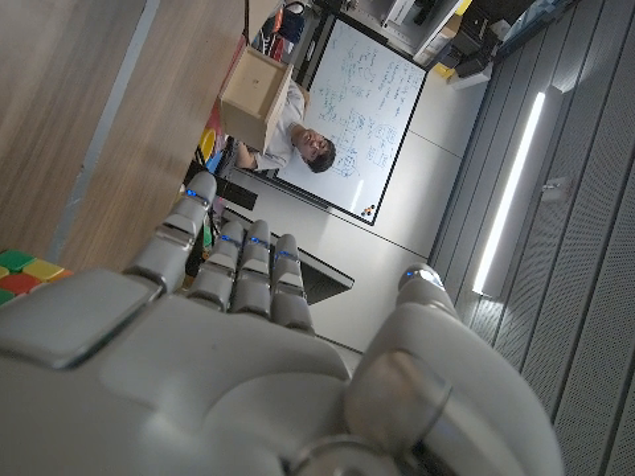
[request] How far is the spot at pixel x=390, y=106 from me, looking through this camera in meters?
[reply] approx. 2.23 meters
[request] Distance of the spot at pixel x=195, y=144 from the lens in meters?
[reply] approx. 0.51 meters
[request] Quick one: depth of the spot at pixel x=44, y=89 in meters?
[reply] approx. 0.19 meters
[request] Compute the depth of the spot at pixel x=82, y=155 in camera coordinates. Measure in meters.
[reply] approx. 0.25 meters
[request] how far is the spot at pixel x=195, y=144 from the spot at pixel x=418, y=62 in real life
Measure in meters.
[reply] approx. 2.39 meters
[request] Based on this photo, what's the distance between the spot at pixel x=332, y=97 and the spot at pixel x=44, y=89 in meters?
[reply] approx. 2.13 meters
